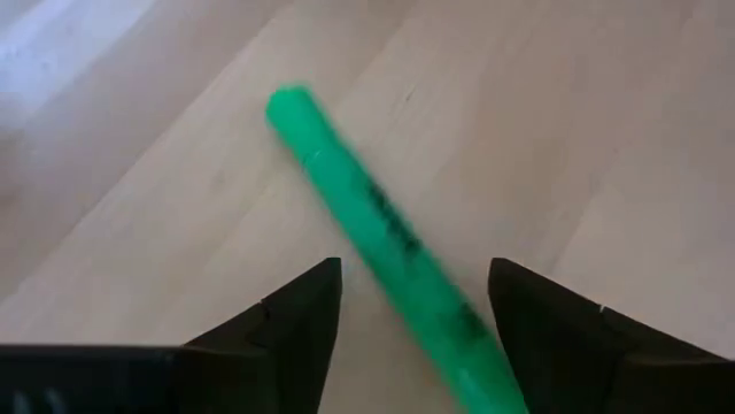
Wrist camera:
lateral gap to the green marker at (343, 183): 0.02 metres left
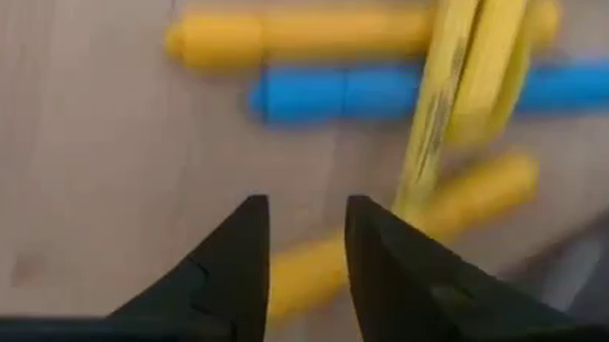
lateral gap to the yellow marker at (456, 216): 0.05 metres right
